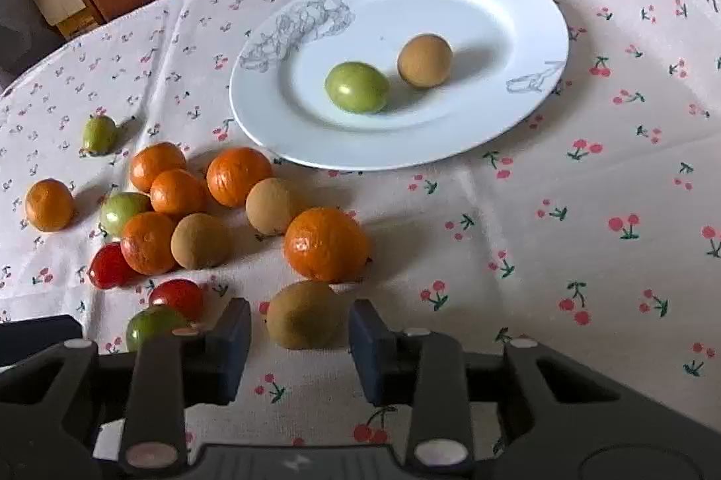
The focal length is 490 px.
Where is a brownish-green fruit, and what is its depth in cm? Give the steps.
Pixel: (306, 314)
Edge pixels: (265, 321), (337, 310)
Size in pixels = √((337 − 265)² + (321 − 310)²) = 73 px
Physical size ≈ 2.8 cm
Distance = focal length × physical size / size in pixels = 490 × 2.8 / 73 = 18.8 cm
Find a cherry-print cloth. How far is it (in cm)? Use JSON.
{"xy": [633, 280], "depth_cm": 15.7}
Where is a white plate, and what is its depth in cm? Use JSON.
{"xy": [534, 42], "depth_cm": 24.4}
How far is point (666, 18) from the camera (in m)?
0.21
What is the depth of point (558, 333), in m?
0.16
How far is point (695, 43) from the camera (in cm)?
18.7
